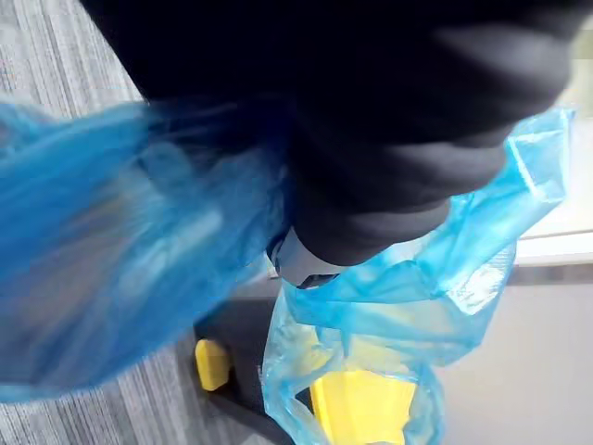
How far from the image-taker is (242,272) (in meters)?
0.09

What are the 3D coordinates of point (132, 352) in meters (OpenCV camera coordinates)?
(-0.046, 0.032, 0.075)

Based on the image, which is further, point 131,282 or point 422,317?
point 422,317

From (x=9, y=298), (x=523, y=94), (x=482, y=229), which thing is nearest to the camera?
(x=523, y=94)

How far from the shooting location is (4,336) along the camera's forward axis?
69mm

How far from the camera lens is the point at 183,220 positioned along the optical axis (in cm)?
7.2

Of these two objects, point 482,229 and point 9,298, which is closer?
point 9,298

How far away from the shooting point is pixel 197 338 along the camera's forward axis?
0.72 metres

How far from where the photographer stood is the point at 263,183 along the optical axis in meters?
0.07

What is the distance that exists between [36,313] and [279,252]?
0.07m

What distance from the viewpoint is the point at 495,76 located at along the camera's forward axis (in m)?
0.04

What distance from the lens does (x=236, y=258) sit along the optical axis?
0.271 ft

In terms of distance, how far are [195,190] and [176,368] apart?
0.75 meters

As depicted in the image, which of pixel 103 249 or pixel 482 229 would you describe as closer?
pixel 103 249

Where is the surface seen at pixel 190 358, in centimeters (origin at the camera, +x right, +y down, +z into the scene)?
(-28.5, 31.9, 70.8)

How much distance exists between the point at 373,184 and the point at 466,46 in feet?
0.08

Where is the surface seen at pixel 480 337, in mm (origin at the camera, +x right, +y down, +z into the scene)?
(69, 41, 109)

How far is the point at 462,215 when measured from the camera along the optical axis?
100 millimetres

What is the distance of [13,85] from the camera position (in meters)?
0.48

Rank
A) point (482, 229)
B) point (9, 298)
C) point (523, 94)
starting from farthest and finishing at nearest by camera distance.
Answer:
point (482, 229)
point (9, 298)
point (523, 94)

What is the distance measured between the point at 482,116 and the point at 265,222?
0.183ft

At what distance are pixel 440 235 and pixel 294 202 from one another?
0.06m

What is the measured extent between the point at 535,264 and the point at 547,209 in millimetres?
505
